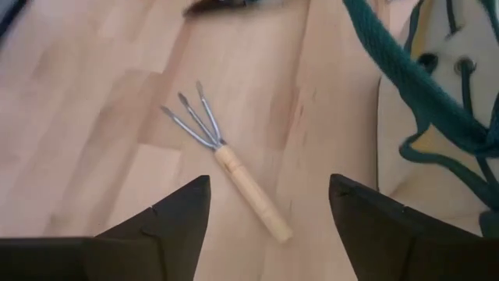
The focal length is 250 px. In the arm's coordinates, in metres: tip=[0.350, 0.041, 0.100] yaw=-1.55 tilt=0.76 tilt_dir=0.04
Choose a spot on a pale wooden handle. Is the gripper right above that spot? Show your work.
Pale wooden handle: at (253, 193)
Spot straight below the gripper: (263, 213)
Gap right in the image ~ -0.007 m
Gap up in the image ~ 0.016 m
Image right, in the arm's axes = (cos(yaw), sin(yaw)) = (cos(-1.55), sin(-1.55)) = (0.021, -1.000)
Image up, in the arm's axes = (-sin(yaw), cos(yaw)) = (1.000, 0.021)
Move = gap right * image right + gap up * image up = -0.007 * (0.021, -1.000) + 0.016 * (1.000, 0.021) = (0.016, 0.007) m
Goal = tip + move = (0.350, 0.041) + (0.016, 0.007) = (0.366, 0.048) m
Length of the move = sqrt(0.016**2 + 0.007**2) = 0.017 m
Lined up (within 0.02 m)? 0.017 < 0.02, so yes
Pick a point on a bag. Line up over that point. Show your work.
Bag: at (439, 105)
Spot straight below the gripper: (263, 213)
Gap right in the image ~ 0.069 m
Gap up in the image ~ 0.029 m
Image right, in the arm's axes = (cos(yaw), sin(yaw)) = (cos(-1.55), sin(-1.55)) = (0.021, -1.000)
Image up, in the arm's axes = (-sin(yaw), cos(yaw)) = (1.000, 0.021)
Move = gap right * image right + gap up * image up = 0.069 * (0.021, -1.000) + 0.029 * (1.000, 0.021) = (0.030, -0.068) m
Goal = tip + move = (0.350, 0.041) + (0.030, -0.068) = (0.380, -0.027) m
Length of the move = sqrt(0.030**2 + (-0.068)**2) = 0.074 m
Lined up before the move (within 0.02 m)? 0.074 >= 0.02, so no
